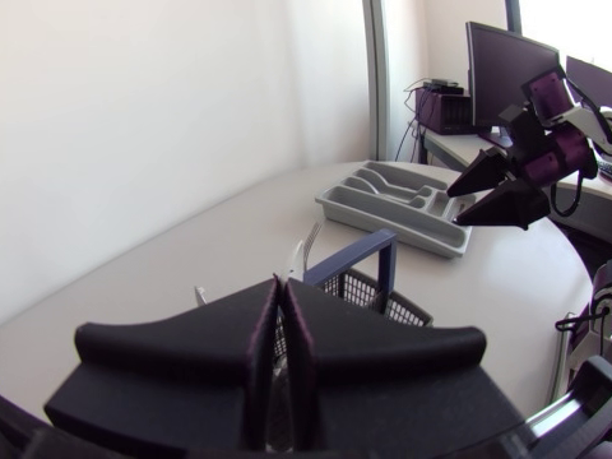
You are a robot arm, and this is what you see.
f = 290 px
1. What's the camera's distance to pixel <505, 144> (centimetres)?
about 108.5 cm
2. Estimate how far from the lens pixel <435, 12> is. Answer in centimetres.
about 147.5 cm
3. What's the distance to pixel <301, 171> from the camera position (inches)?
about 37.7 in
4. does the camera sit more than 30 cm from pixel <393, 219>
yep
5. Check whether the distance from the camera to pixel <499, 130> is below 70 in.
yep
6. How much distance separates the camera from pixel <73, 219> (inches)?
about 19.9 in
